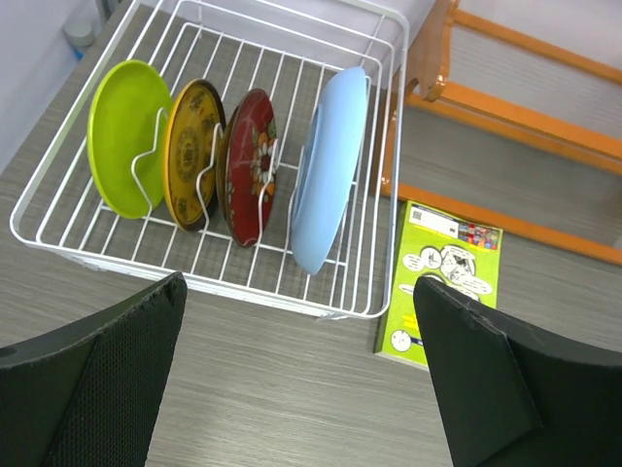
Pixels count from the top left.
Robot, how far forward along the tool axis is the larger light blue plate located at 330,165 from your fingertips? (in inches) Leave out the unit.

5.6

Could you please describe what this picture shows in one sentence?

A robot gripper is above a white wire rack holding several colourful plates, with a bright green printed box or book and a wooden frame nearby on a grey wood-look surface.

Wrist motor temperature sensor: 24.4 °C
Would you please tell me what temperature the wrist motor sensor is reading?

It reads 24.4 °C.

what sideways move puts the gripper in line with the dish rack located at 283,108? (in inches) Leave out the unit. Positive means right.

-1.3

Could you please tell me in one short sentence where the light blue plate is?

The light blue plate is in the white wire rack, to the right of the dark red plate.

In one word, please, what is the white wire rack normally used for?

Drying

